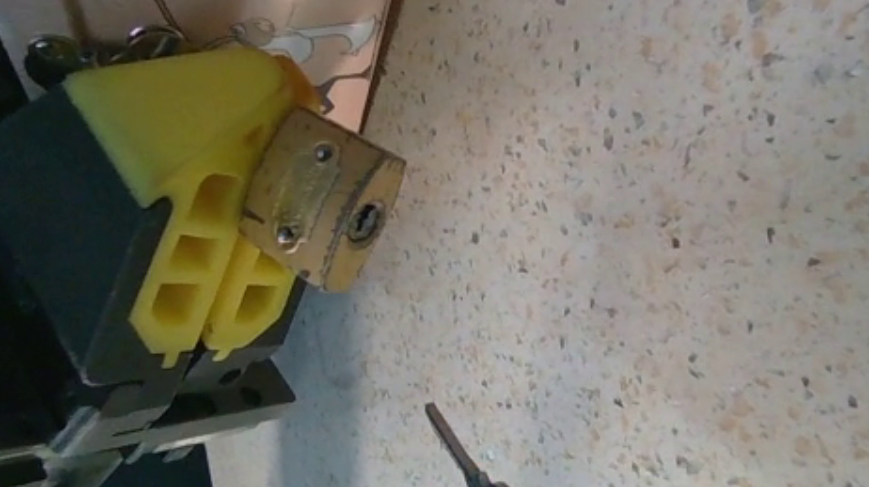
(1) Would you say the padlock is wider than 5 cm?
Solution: no
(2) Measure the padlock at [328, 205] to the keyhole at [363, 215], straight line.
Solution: 0.7 cm
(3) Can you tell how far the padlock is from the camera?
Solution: 13.9 cm
